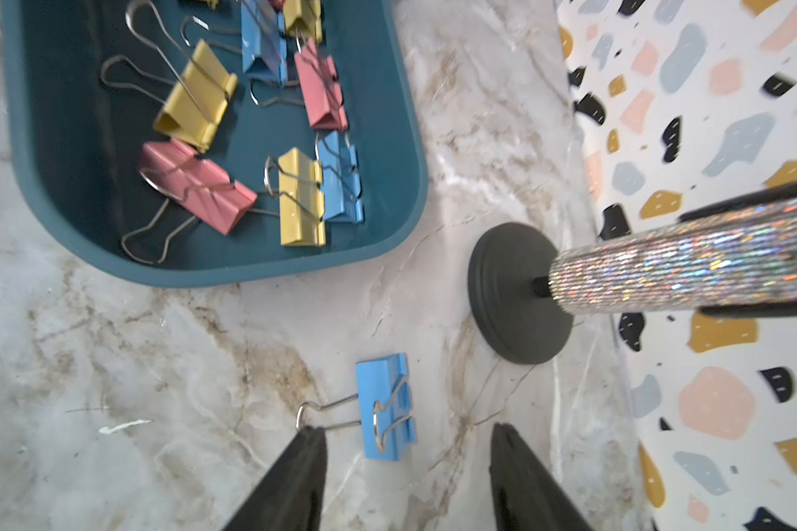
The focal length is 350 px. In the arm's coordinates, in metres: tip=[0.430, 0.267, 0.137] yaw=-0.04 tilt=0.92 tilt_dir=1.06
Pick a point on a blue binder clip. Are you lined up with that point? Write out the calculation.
Blue binder clip: at (335, 155)
Going straight down, the gripper lands at: (297, 405)
Gap right in the picture ≈ 0.000 m
Gap up in the picture ≈ 0.132 m
Picture right, in the arm's axes = (cos(yaw), sin(yaw)) = (cos(-0.04), sin(-0.04)) = (0.999, -0.040)
Picture up, in the arm's axes = (-sin(yaw), cos(yaw)) = (0.040, 0.999)
Move = gap right · picture right + gap up · picture up = 0.000 · (0.999, -0.040) + 0.132 · (0.040, 0.999) = (0.005, 0.132) m
Goal = tip + move = (0.430, 0.267) + (0.005, 0.132) = (0.435, 0.399) m
Distance to move = √(0.005² + 0.132²) = 0.132 m
Lined up (within 0.02 m)? 0.132 ≥ 0.02, so no
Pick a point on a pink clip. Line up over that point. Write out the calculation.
Pink clip: at (187, 178)
Going straight down, the gripper lands at: (297, 405)
Gap right in the picture ≈ -0.072 m
Gap up in the picture ≈ 0.101 m
Picture right, in the arm's axes = (cos(yaw), sin(yaw)) = (cos(-0.04), sin(-0.04)) = (0.999, -0.040)
Picture up, in the arm's axes = (-sin(yaw), cos(yaw)) = (0.040, 0.999)
Move = gap right · picture right + gap up · picture up = -0.072 · (0.999, -0.040) + 0.101 · (0.040, 0.999) = (-0.068, 0.104) m
Goal = tip + move = (0.430, 0.267) + (-0.068, 0.104) = (0.362, 0.371) m
Distance to move = √((-0.068)² + 0.104²) = 0.124 m
Already lined up (within 0.02 m)? 0.124 ≥ 0.02, so no
